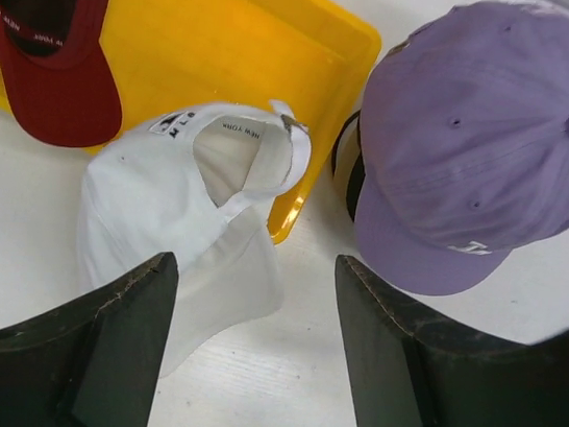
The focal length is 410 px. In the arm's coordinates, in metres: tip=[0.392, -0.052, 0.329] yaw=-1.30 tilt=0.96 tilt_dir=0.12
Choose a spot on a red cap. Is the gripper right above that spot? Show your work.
Red cap: at (44, 9)
Spot straight below the gripper: (206, 250)
Offset right in the image ≈ -0.167 m
Offset up in the image ≈ 0.240 m
Image right, in the arm's axes = (cos(yaw), sin(yaw)) = (cos(-1.30), sin(-1.30)) = (0.267, -0.964)
Image up, in the arm's axes = (-sin(yaw), cos(yaw)) = (0.964, 0.267)
Move = offset right × image right + offset up × image up = -0.167 × (0.267, -0.964) + 0.240 × (0.964, 0.267) = (0.187, 0.225) m
New position = tip + move = (0.392, -0.052) + (0.187, 0.225) = (0.579, 0.173) m
Distance to move = √(0.187² + 0.225²) = 0.293 m
Lined up (within 0.02 m)? 0.293 ≥ 0.02, so no
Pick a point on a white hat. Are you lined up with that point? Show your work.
White hat: at (174, 187)
Spot straight below the gripper: (206, 250)
Offset right in the image ≈ -0.032 m
Offset up in the image ≈ 0.045 m
Image right, in the arm's axes = (cos(yaw), sin(yaw)) = (cos(-1.30), sin(-1.30)) = (0.267, -0.964)
Image up, in the arm's axes = (-sin(yaw), cos(yaw)) = (0.964, 0.267)
Move = offset right × image right + offset up × image up = -0.032 × (0.267, -0.964) + 0.045 × (0.964, 0.267) = (0.035, 0.043) m
New position = tip + move = (0.392, -0.052) + (0.035, 0.043) = (0.427, -0.009) m
Distance to move = √(0.035² + 0.043²) = 0.055 m
Lined up (within 0.02 m)? 0.055 ≥ 0.02, so no
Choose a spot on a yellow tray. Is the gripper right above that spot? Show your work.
Yellow tray: at (197, 33)
Spot straight below the gripper: (206, 250)
Offset right in the image ≈ -0.014 m
Offset up in the image ≈ 0.236 m
Image right, in the arm's axes = (cos(yaw), sin(yaw)) = (cos(-1.30), sin(-1.30)) = (0.267, -0.964)
Image up, in the arm's axes = (-sin(yaw), cos(yaw)) = (0.964, 0.267)
Move = offset right × image right + offset up × image up = -0.014 × (0.267, -0.964) + 0.236 × (0.964, 0.267) = (0.224, 0.077) m
New position = tip + move = (0.392, -0.052) + (0.224, 0.077) = (0.616, 0.025) m
Distance to move = √(0.224² + 0.077²) = 0.237 m
Lined up (within 0.02 m)? 0.237 ≥ 0.02, so no
